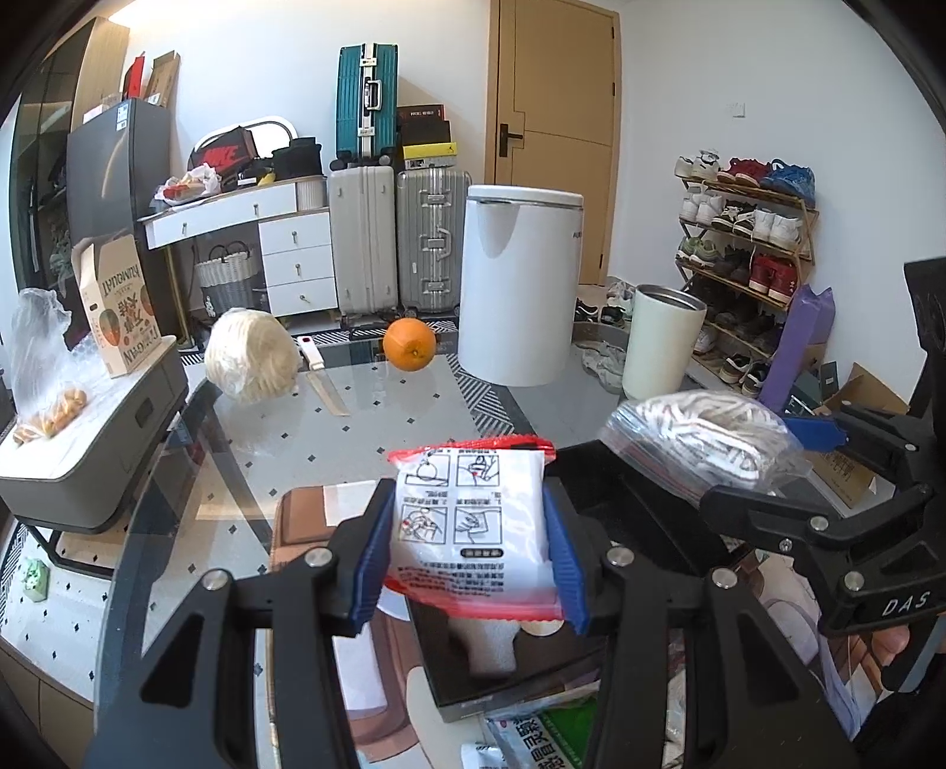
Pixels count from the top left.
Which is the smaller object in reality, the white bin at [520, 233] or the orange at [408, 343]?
orange
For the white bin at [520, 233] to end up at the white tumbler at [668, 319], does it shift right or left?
right
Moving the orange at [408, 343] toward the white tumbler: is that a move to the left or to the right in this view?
right
